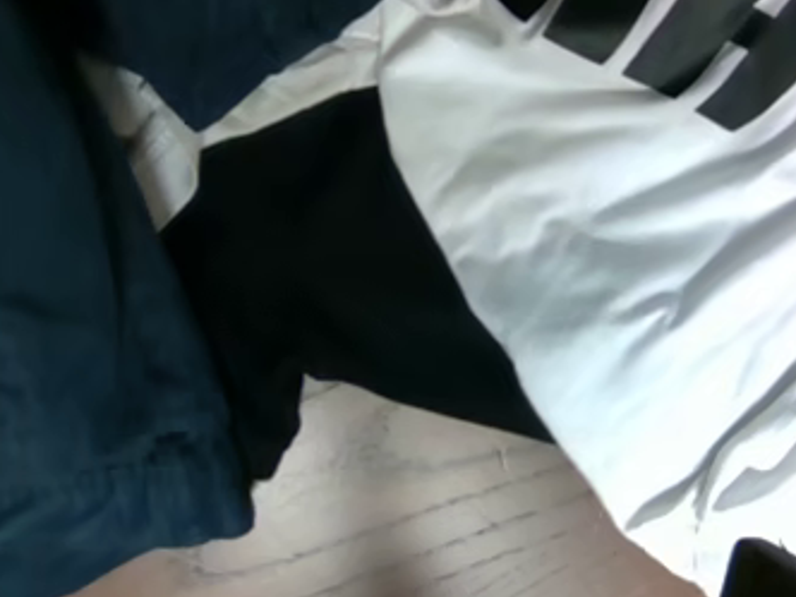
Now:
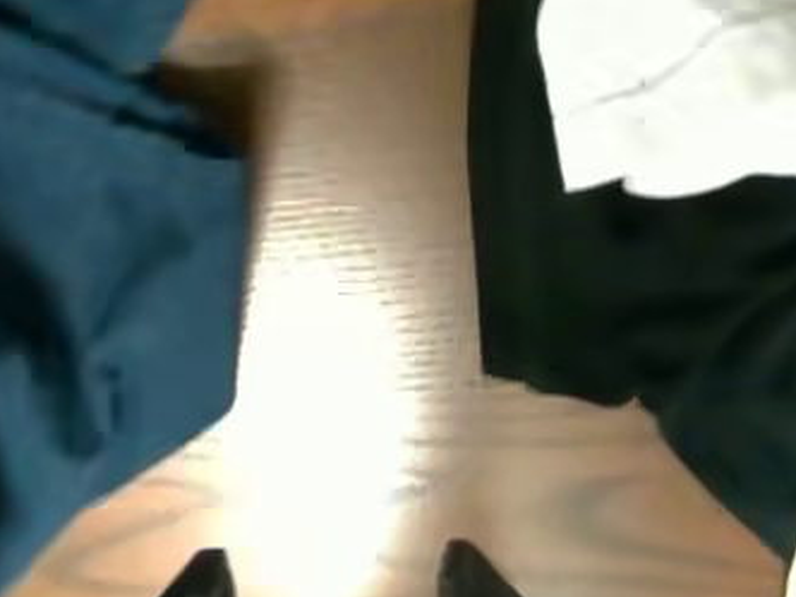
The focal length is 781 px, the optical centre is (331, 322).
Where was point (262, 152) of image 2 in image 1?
out of view
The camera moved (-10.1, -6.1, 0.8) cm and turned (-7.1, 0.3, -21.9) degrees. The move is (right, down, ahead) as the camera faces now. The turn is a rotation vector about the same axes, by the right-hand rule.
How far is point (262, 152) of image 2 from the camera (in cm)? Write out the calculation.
Match in image 1: out of view, so can't triangulate
Depth by eye ≈ 26.6 cm
